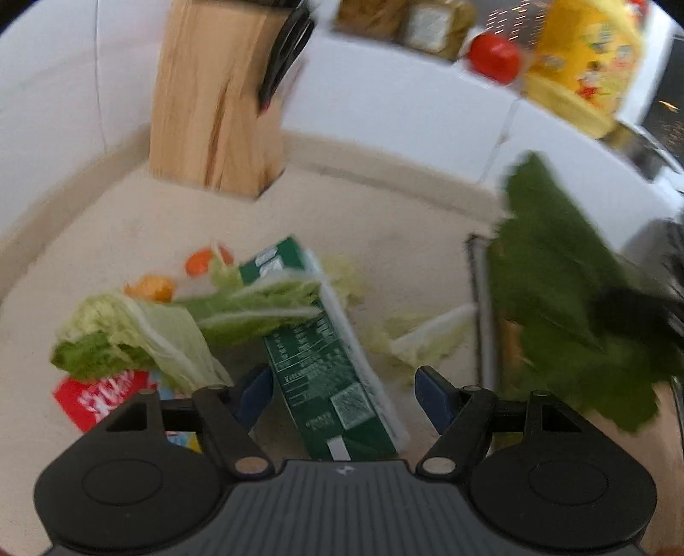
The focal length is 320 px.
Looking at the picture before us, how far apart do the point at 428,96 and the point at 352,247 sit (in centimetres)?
19.9

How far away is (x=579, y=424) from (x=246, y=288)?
149 millimetres

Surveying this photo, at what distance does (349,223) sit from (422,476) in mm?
283

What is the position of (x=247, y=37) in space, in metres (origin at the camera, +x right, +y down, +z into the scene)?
(-0.080, -0.211, 0.188)

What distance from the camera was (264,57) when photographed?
0.697 feet

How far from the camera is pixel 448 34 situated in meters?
0.254

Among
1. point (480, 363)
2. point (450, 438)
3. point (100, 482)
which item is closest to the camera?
point (100, 482)

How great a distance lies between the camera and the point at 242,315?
154 millimetres

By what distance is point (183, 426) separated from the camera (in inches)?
3.22

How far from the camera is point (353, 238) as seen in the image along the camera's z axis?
30.3 cm

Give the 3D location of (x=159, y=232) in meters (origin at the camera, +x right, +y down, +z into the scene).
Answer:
(-0.176, -0.060, 0.263)

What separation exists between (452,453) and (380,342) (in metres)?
0.165

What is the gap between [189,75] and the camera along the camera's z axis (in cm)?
21.9

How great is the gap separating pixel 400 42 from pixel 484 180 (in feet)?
0.665

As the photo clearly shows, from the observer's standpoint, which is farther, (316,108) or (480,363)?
(316,108)

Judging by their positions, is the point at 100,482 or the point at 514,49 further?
the point at 514,49

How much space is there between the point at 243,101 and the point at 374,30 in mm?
183

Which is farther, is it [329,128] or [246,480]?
[329,128]

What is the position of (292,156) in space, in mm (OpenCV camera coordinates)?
(-66, -176, 372)

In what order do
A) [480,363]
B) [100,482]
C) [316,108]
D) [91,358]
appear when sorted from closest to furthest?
1. [100,482]
2. [91,358]
3. [480,363]
4. [316,108]

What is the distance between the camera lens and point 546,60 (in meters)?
0.231

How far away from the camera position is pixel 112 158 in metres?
0.283

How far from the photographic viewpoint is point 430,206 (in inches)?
14.60
